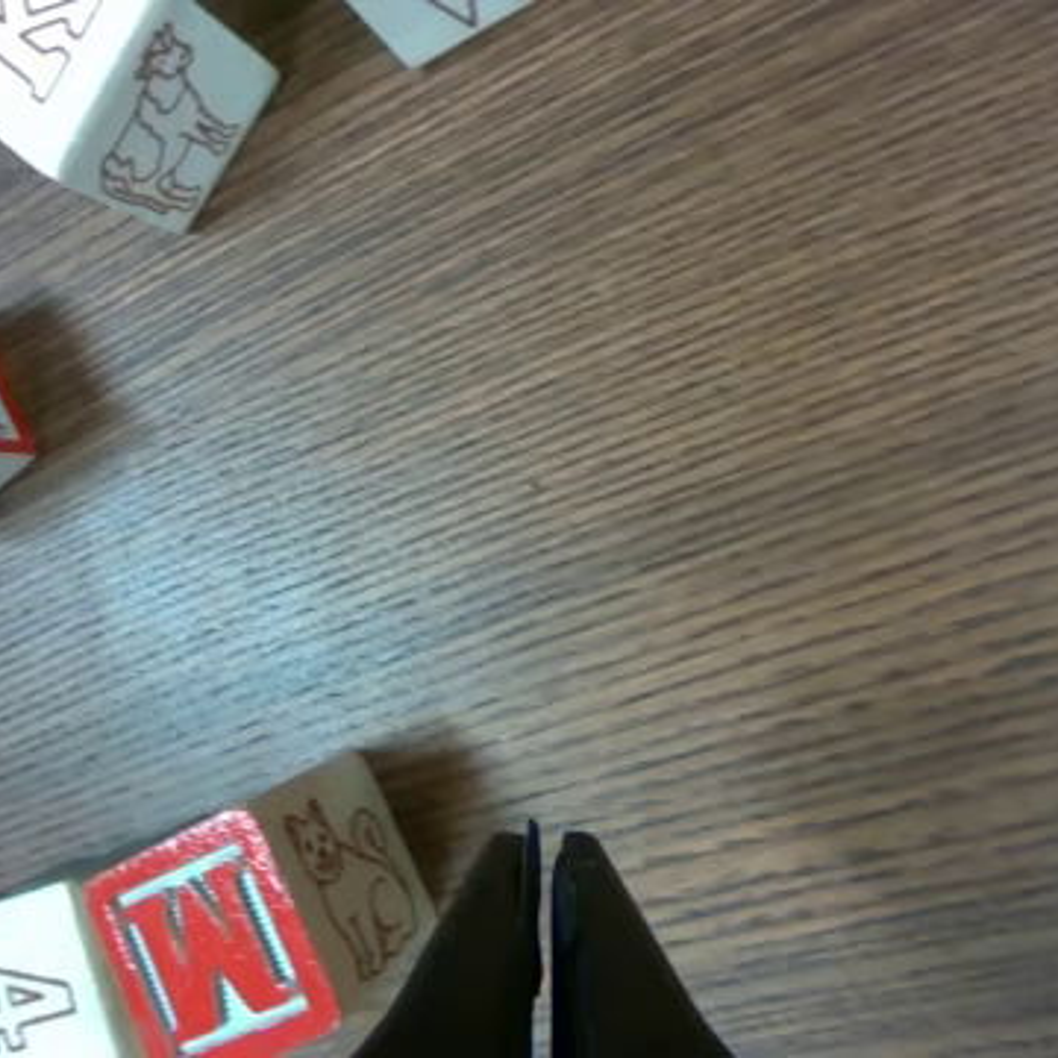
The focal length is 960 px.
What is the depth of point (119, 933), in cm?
12.5
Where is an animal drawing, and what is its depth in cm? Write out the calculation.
Location: (354, 871)
Edge pixels: (323, 808), (396, 952)
Size in pixels = √((396 - 323)² + (952 - 808)²) = 161 px
Physical size ≈ 2.2 cm
Depth = focal length · physical size / size in pixels = 960 · 2.2 / 161 = 13.1 cm
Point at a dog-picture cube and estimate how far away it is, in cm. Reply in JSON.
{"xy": [119, 86], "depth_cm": 12.6}
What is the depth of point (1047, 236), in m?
0.119
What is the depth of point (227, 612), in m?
0.154
